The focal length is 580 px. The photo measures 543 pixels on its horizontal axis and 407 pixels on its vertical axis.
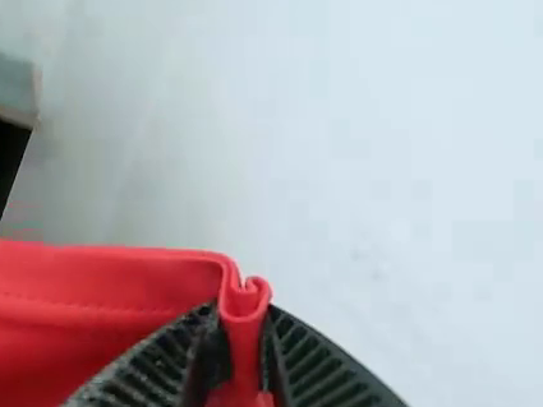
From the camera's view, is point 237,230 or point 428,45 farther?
point 237,230

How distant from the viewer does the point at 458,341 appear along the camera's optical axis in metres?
0.538

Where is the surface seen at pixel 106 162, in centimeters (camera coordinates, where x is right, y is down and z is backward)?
(-35.5, -8.8, -125.9)

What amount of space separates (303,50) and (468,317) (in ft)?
1.416

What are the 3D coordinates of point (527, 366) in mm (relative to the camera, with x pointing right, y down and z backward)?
(213, 136, -481)

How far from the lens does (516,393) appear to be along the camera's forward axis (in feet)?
1.593

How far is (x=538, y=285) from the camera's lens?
478 mm

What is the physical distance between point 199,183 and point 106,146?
377 millimetres

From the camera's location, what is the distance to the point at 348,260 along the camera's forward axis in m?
0.677

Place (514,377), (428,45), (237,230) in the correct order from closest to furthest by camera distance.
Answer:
(514,377) < (428,45) < (237,230)

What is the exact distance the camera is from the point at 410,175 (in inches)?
24.01

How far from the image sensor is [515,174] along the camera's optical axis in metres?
0.506

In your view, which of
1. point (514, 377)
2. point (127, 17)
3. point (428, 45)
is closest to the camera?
point (514, 377)

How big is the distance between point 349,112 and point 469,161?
0.195 metres

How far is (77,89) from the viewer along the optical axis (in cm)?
135.0

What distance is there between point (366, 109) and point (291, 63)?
6.95 inches

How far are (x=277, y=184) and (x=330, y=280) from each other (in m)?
0.177

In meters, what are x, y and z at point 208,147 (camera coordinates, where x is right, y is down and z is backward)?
(-0.104, -0.093, -0.965)

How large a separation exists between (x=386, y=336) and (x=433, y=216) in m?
0.140

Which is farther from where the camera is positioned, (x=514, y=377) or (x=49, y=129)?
(x=49, y=129)

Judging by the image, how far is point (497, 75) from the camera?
1.746ft

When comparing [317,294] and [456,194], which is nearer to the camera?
[456,194]

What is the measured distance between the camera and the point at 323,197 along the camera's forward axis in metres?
0.729
